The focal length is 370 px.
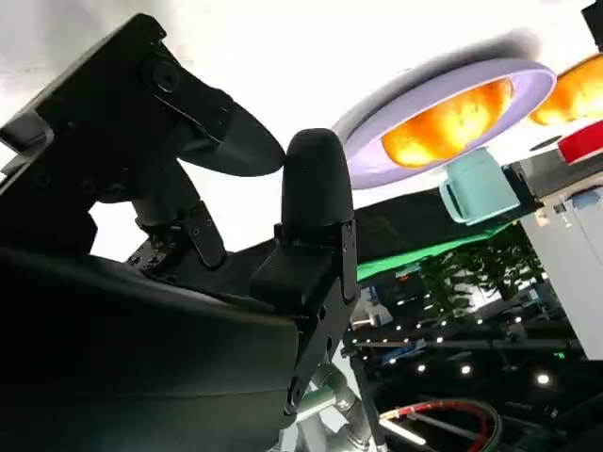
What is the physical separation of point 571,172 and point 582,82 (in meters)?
1.88

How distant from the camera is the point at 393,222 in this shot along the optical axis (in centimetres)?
101.4

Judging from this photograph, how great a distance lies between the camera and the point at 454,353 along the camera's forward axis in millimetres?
5065

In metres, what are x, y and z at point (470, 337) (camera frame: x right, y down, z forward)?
(2.282, 1.468, 4.974)

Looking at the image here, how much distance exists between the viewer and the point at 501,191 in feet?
1.67

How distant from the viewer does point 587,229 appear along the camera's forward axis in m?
2.23

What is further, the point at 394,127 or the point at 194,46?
the point at 394,127

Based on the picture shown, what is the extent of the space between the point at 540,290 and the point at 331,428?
416.0 cm

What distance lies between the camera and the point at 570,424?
367.9 centimetres

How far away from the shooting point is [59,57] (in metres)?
0.14

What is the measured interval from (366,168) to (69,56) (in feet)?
0.96

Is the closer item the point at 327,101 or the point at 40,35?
the point at 40,35

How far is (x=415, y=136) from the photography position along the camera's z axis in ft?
0.86

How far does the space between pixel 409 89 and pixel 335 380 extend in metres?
1.39

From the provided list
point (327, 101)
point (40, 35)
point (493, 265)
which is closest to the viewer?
point (40, 35)

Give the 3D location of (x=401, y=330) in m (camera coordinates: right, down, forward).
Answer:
(1.270, 1.296, 4.698)

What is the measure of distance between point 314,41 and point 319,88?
4.4 centimetres

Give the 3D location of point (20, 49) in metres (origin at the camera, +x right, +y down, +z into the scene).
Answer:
(-0.102, -0.065, 0.133)

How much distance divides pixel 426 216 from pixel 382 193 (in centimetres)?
51.4

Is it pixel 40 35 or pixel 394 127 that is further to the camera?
pixel 394 127

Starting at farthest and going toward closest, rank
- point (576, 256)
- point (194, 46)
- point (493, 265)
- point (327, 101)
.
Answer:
point (493, 265), point (576, 256), point (327, 101), point (194, 46)

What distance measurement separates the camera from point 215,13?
14.6 centimetres

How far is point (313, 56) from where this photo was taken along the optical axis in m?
0.19
